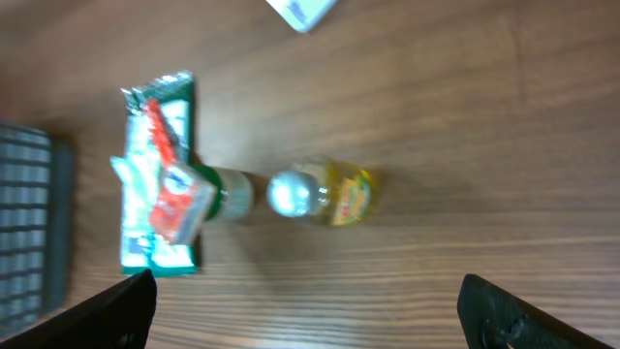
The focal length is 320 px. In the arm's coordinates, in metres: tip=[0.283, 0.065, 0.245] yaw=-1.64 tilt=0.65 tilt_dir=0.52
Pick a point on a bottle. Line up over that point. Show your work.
Bottle: pixel (320, 193)
Where the gripper would land: (403, 230)
Offset right in the image ≈ -0.039 m
Offset up in the image ≈ 0.033 m
Image right, in the arm's axes = (cos(yaw), sin(yaw)) = (cos(-1.64), sin(-1.64)) = (-0.069, -0.998)
Image up, in the arm's axes = (-sin(yaw), cos(yaw)) = (0.998, -0.069)
Move = offset right × image right + offset up × image up = -0.039 × (-0.069, -0.998) + 0.033 × (0.998, -0.069) = (0.036, 0.037) m
Target = tip + move = (0.283, 0.065) + (0.036, 0.037) = (0.319, 0.102) m
Length of the move = √(0.036² + 0.037²) = 0.052 m
Lined up already (within 0.02 m)? 0.052 ≥ 0.02, so no
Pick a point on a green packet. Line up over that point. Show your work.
Green packet: pixel (147, 253)
Where the gripper would land: (403, 230)
Offset right in the image ≈ -0.362 m
Offset up in the image ≈ -0.047 m
Image right, in the arm's axes = (cos(yaw), sin(yaw)) = (cos(-1.64), sin(-1.64)) = (-0.069, -0.998)
Image up, in the arm's axes = (-sin(yaw), cos(yaw)) = (0.998, -0.069)
Move = offset right × image right + offset up × image up = -0.362 × (-0.069, -0.998) + (-0.047) × (0.998, -0.069) = (-0.022, 0.365) m
Target = tip + move = (0.283, 0.065) + (-0.022, 0.365) = (0.261, 0.430) m
Length of the move = √((-0.022)² + 0.365²) = 0.366 m
Lined up already (within 0.02 m)? 0.366 ≥ 0.02, so no
